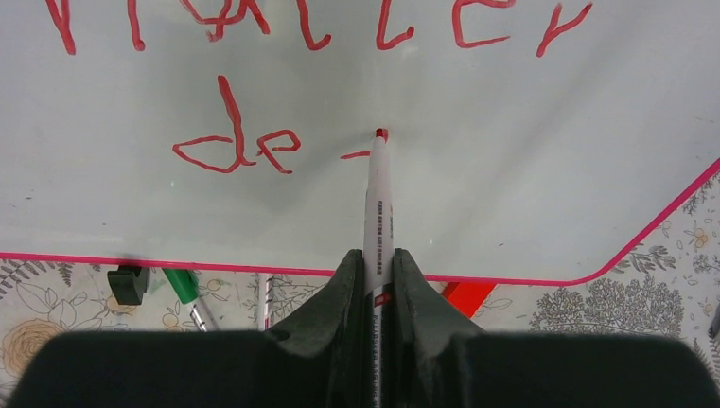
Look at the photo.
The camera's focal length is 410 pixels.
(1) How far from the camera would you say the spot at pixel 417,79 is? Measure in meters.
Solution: 0.162
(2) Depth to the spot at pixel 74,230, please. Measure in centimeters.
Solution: 22.8
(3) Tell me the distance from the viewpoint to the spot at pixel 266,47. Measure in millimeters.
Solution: 150
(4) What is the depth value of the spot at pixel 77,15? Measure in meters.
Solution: 0.139
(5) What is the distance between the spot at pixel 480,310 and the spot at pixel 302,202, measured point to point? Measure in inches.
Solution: 7.2
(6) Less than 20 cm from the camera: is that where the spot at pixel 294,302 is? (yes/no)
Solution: no
